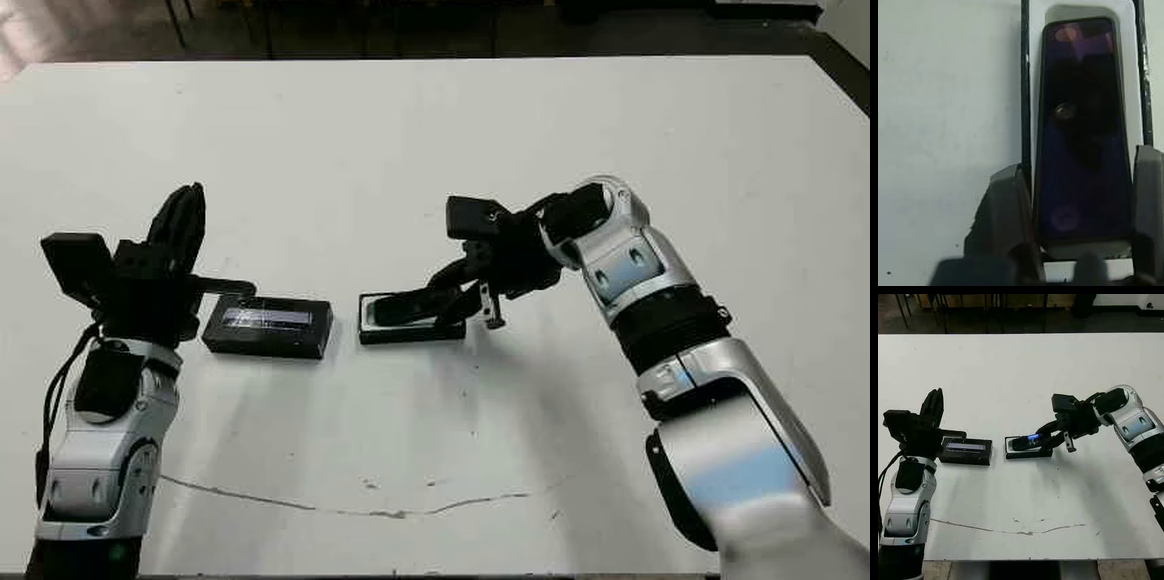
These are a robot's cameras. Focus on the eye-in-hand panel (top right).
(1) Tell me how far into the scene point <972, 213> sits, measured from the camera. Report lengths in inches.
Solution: It's roughly 5.8in from the lens.
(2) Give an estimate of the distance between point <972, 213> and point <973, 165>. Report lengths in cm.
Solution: They're about 2.0cm apart.
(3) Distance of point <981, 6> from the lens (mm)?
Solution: Somewhere near 171mm.
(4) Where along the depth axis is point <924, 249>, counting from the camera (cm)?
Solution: 14.4cm, roughly.
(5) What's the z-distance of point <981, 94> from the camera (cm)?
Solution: That's 16.0cm.
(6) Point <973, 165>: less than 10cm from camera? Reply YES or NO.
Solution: NO.
